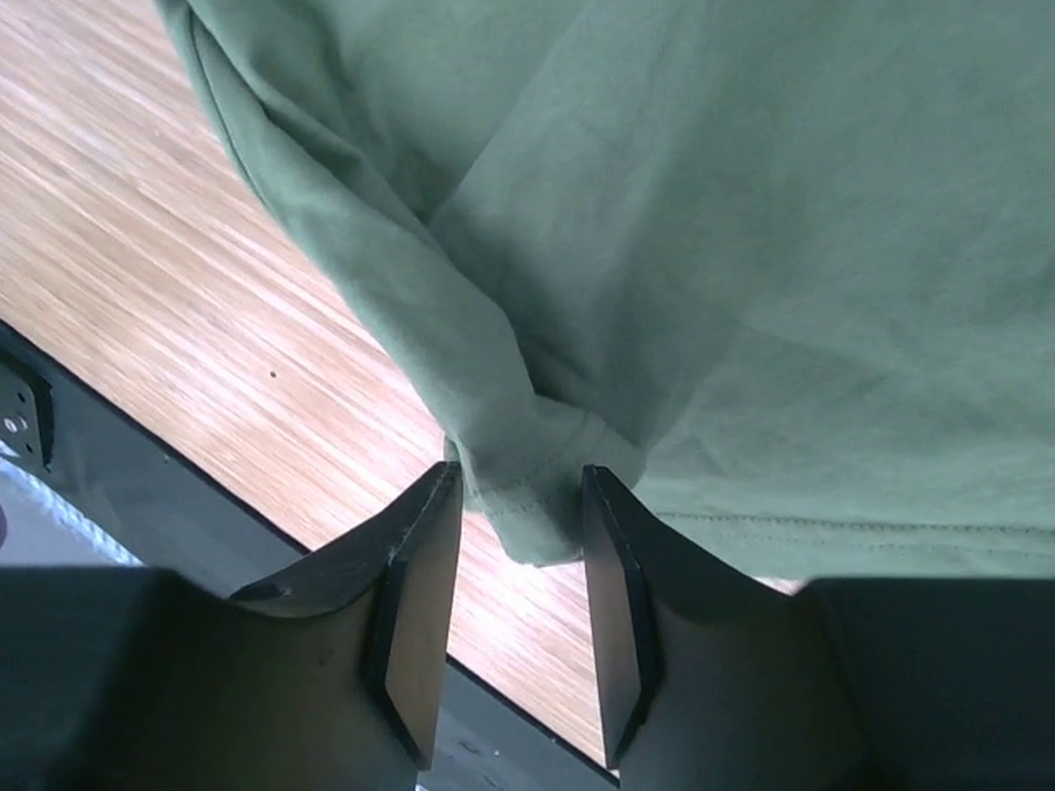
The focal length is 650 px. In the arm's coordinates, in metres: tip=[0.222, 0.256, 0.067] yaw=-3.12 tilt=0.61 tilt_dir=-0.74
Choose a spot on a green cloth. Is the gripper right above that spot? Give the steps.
Green cloth: at (719, 251)
Spot straight below the gripper: (568, 419)
Gap right in the picture ≈ 0.029 m
Gap up in the picture ≈ 0.043 m
Picture right, in the arm's axes = (cos(yaw), sin(yaw)) = (cos(-3.12), sin(-3.12)) = (-1.000, -0.022)
Picture up, in the arm's axes = (-sin(yaw), cos(yaw)) = (0.022, -1.000)
Move = gap right * picture right + gap up * picture up = 0.029 * (-1.000, -0.022) + 0.043 * (0.022, -1.000) = (-0.028, -0.044) m
New position = tip + move = (0.222, 0.256) + (-0.028, -0.044) = (0.194, 0.212) m
Distance to move = sqrt((-0.028)^2 + (-0.044)^2) = 0.052 m
Lined up (within 0.02 m)? 0.052 >= 0.02, so no
